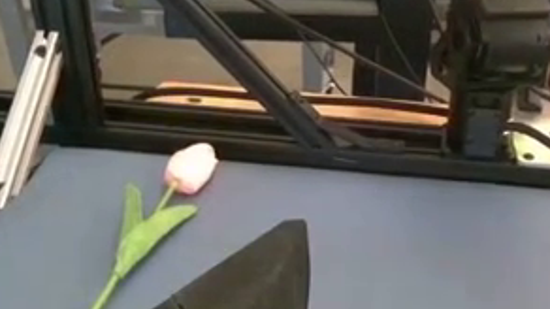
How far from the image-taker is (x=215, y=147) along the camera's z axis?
0.553 metres

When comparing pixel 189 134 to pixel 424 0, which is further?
pixel 424 0

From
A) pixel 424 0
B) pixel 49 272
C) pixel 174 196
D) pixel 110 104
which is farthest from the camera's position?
pixel 424 0

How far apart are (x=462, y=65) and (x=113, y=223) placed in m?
0.298

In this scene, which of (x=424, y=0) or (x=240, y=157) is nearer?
(x=240, y=157)

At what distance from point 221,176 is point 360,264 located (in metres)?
0.165

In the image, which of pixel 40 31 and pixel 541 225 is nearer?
pixel 541 225

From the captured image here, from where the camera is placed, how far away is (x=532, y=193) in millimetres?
478

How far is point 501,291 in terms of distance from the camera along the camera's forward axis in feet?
1.231

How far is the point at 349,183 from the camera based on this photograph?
1.665ft

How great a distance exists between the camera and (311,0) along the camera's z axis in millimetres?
828

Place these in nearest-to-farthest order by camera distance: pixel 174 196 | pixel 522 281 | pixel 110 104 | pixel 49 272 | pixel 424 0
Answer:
1. pixel 522 281
2. pixel 49 272
3. pixel 174 196
4. pixel 110 104
5. pixel 424 0

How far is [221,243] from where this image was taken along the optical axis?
1.443ft

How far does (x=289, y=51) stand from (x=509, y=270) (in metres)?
0.509

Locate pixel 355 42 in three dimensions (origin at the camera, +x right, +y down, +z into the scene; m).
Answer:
(0.111, -0.153, 0.823)

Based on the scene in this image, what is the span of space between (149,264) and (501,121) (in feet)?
0.985

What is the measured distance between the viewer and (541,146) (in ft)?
1.661

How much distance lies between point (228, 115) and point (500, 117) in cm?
25.4

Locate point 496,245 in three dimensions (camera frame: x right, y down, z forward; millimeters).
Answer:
(159, 66, 418)

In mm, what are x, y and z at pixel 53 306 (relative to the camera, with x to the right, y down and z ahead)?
(-129, 90, 391)

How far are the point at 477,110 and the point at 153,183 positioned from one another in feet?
0.905

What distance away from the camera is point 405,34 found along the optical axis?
82.8 centimetres

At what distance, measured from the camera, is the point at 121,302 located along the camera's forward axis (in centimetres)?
39.0
